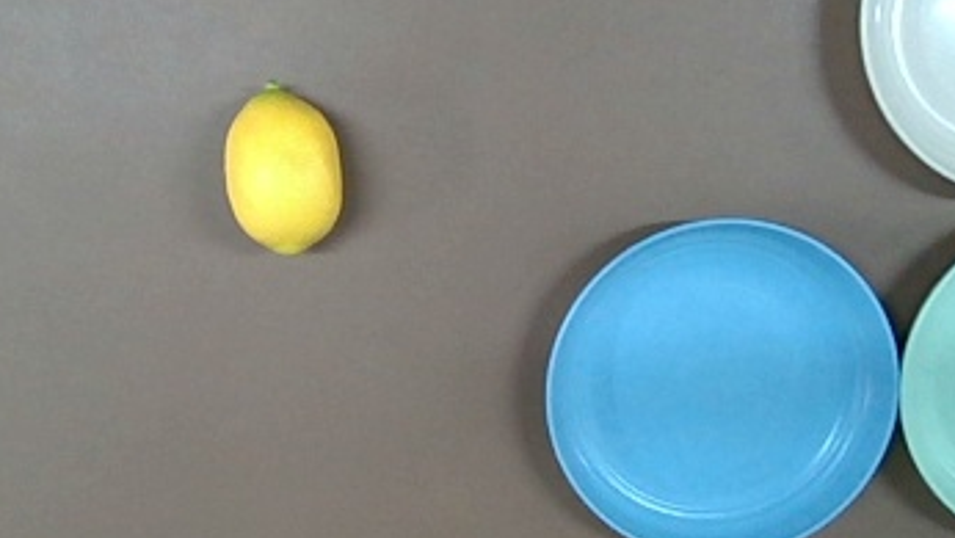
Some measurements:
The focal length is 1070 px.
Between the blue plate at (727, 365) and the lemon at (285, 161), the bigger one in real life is the blue plate.
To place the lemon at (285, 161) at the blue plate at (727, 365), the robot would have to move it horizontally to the right in the image.
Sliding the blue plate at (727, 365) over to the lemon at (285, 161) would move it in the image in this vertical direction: up.
